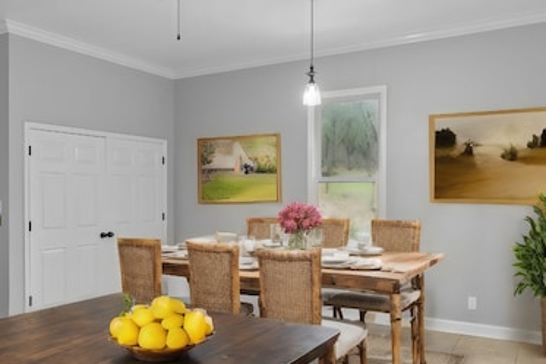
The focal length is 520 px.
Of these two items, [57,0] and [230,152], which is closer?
[57,0]

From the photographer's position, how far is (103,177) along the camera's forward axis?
213 inches

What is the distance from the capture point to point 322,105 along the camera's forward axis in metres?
5.32

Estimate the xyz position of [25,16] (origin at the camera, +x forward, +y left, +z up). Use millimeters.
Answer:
(4428, 2063, 1379)

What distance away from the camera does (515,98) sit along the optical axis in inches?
170

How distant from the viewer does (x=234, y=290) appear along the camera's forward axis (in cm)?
307

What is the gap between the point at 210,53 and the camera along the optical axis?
5507 mm

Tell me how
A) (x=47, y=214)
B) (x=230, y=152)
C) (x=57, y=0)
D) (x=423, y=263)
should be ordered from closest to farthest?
(x=423, y=263), (x=57, y=0), (x=47, y=214), (x=230, y=152)

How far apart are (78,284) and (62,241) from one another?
18.5 inches

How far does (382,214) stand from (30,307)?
3305mm

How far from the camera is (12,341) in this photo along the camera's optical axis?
1576 millimetres

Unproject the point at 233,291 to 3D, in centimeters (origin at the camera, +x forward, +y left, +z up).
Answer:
(308, 23, -65)

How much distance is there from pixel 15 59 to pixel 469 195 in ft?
13.6

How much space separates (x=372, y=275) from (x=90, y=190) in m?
3.39

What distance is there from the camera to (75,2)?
4096mm

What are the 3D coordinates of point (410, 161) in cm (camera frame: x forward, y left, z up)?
(478, -128, 19)

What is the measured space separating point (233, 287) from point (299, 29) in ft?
8.53

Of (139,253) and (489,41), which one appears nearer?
(139,253)

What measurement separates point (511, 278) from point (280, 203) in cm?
238

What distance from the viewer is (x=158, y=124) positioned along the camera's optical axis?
6149 millimetres

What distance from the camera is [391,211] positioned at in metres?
4.86

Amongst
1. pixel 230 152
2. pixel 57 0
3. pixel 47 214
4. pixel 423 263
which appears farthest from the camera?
pixel 230 152

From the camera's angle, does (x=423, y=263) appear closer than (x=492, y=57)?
Yes
